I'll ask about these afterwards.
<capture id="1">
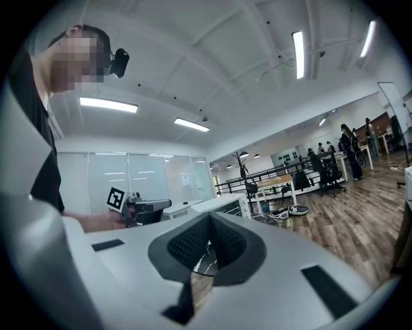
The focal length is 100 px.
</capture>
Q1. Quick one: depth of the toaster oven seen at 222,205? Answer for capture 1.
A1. roughly 0.66 m

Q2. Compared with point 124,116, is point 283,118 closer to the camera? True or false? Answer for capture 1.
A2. false

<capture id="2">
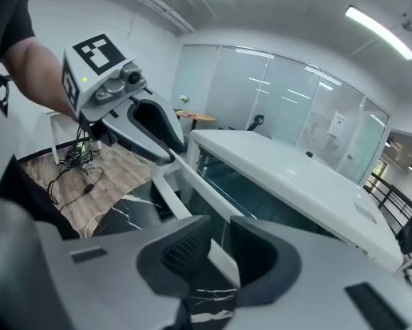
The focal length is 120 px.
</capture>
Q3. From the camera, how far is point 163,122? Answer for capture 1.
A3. roughly 3.07 m

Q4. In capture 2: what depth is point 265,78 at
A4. roughly 1.87 m

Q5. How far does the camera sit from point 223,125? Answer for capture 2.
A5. roughly 2.62 m

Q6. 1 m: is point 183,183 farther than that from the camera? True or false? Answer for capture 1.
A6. true

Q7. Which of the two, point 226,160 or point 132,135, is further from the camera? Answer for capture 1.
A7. point 226,160

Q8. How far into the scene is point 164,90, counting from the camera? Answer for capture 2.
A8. roughly 2.83 m

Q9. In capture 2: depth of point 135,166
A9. roughly 1.63 m

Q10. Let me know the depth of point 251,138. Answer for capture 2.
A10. roughly 0.30 m

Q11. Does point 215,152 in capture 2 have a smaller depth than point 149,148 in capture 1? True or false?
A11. true

